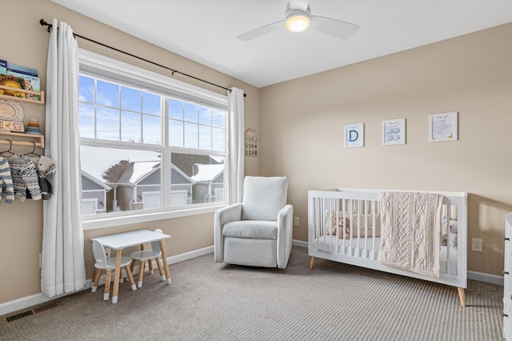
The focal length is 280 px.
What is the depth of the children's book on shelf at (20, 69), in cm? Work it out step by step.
Edges: (7, 68), (37, 75)
Real size ≈ 23.3 cm
Apparent size = √((37 − 7)² + (75 − 68)²) = 31 px
Depth = focal length × real size / apparent size = 280 × 23.3 / 31 = 210.5 cm
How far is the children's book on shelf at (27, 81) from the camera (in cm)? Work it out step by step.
Edges: (12, 66), (39, 100)
Real size ≈ 32.5 cm
Apparent size = √((39 − 12)² + (100 − 66)²) = 43 px
Depth = focal length × real size / apparent size = 280 × 32.5 / 43 = 211.6 cm
